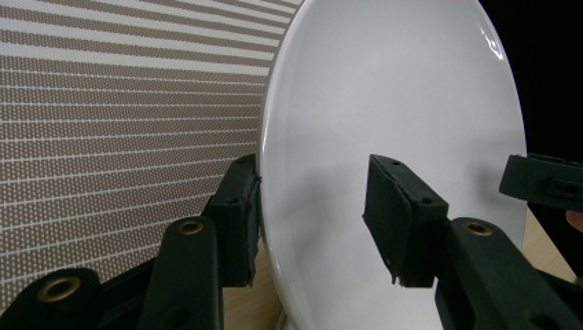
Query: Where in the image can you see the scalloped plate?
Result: no scalloped plate visible
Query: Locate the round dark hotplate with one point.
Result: not found
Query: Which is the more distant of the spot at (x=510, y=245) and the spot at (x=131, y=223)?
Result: spot at (x=131, y=223)
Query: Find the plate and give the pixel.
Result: (x=385, y=90)
